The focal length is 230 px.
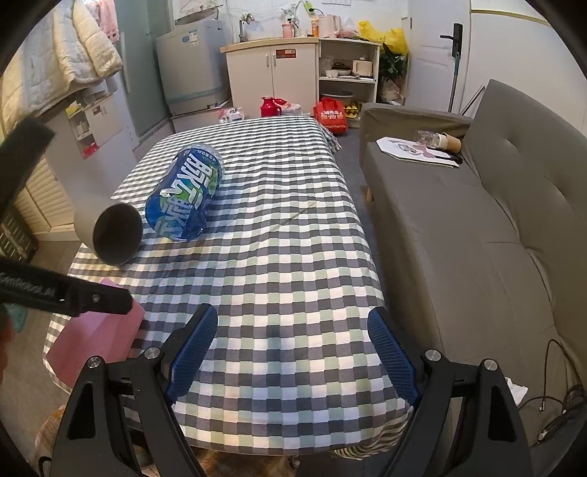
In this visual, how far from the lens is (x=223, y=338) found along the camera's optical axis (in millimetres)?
159

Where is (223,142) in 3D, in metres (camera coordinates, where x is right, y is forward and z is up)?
(-0.135, 0.395, 0.204)

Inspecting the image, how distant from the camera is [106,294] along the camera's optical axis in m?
0.105

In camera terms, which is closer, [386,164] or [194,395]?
[194,395]

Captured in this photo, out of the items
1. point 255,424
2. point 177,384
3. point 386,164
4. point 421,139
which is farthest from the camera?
point 421,139

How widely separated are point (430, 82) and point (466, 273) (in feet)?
4.969

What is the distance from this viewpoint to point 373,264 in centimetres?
20.4

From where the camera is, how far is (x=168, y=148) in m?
0.416

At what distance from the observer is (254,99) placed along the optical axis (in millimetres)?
1539

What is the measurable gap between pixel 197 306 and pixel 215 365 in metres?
0.054

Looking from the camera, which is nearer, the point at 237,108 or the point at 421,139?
the point at 421,139

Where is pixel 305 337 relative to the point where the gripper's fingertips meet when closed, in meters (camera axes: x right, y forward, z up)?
(0.008, 0.028, -0.030)

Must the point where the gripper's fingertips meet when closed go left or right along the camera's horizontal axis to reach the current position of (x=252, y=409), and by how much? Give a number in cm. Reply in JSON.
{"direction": "left", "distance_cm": 2.9}

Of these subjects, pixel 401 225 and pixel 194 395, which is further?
pixel 401 225

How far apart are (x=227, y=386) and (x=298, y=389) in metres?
0.050

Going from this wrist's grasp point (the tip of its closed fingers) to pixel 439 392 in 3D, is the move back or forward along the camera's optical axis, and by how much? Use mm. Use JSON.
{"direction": "back", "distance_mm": 80}

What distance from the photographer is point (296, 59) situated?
127.5 cm

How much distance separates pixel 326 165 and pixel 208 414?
0.317 meters

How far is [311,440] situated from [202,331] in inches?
4.10

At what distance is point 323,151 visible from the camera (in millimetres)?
335

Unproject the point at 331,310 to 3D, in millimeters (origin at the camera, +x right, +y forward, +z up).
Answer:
(29, 169, -49)

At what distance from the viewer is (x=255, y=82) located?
1.432 metres

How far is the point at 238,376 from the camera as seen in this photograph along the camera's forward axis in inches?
5.47

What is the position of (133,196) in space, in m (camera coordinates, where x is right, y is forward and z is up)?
(-0.266, 0.302, 0.084)

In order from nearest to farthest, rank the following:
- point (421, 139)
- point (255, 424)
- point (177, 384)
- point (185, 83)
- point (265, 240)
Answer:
point (177, 384) < point (255, 424) < point (265, 240) < point (421, 139) < point (185, 83)

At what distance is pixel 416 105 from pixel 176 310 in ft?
6.627

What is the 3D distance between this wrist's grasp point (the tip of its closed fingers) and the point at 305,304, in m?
0.047
